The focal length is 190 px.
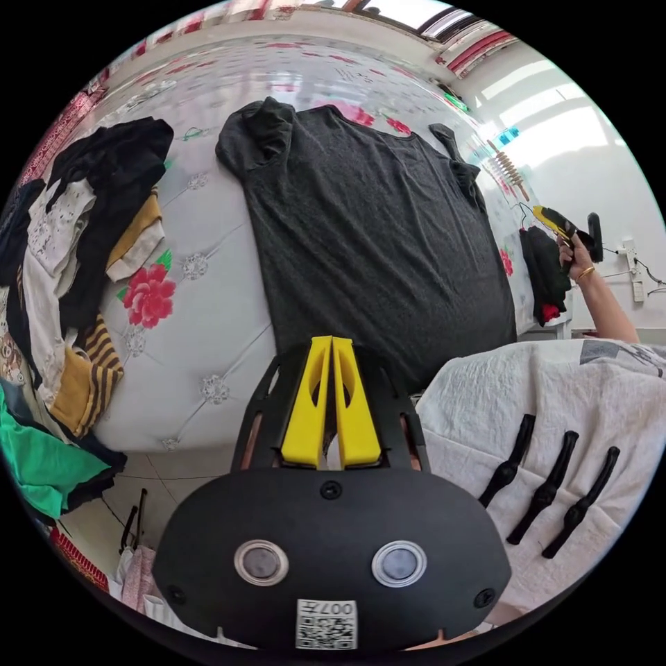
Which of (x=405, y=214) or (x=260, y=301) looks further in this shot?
(x=405, y=214)

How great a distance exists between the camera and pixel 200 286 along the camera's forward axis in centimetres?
19.0

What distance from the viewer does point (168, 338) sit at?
0.579 ft

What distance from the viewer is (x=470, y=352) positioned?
1.049 ft

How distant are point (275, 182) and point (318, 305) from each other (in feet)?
0.62

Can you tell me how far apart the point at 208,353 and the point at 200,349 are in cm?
1.0

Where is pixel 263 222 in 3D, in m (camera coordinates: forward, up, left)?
(0.210, 0.146, 0.090)

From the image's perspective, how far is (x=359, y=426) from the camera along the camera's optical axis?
0.07m

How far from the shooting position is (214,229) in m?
0.19

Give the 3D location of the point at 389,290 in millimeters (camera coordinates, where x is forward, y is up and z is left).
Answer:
(262, 68, -75)

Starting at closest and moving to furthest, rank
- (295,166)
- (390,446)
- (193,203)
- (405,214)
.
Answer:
(390,446) < (193,203) < (295,166) < (405,214)

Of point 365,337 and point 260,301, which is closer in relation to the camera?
point 260,301

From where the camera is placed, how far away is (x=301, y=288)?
8.84 inches

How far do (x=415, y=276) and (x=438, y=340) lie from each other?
0.11 m

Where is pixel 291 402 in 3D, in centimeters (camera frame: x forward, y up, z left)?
(7.8, -2.6, 1.9)

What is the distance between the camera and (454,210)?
327mm

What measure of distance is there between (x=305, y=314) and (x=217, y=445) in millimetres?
197

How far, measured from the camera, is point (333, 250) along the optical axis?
0.24 metres

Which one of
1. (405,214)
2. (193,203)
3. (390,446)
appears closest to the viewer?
(390,446)

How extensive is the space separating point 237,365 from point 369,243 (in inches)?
9.17

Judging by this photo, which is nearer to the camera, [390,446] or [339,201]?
[390,446]

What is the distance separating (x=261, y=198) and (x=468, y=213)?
0.46 m

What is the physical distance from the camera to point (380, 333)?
255 millimetres
